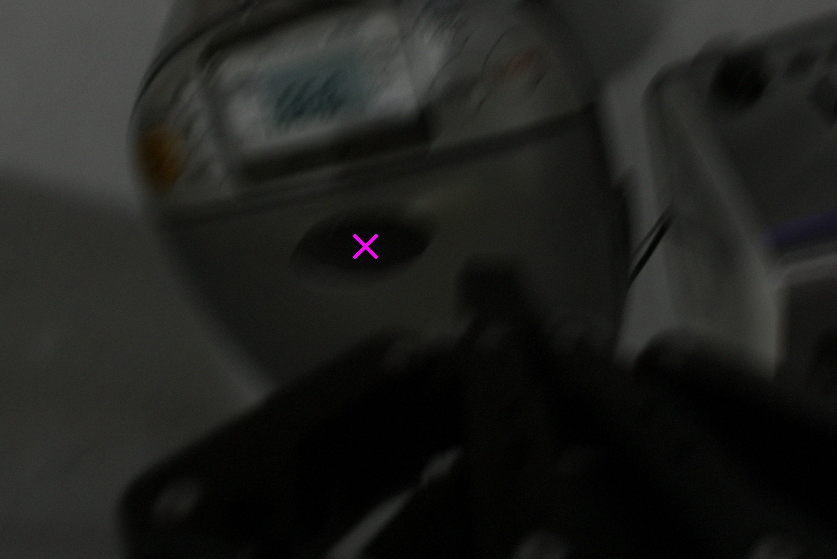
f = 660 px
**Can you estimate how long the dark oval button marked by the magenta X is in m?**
Physically, the dark oval button marked by the magenta X is about 0.060 meters in length.

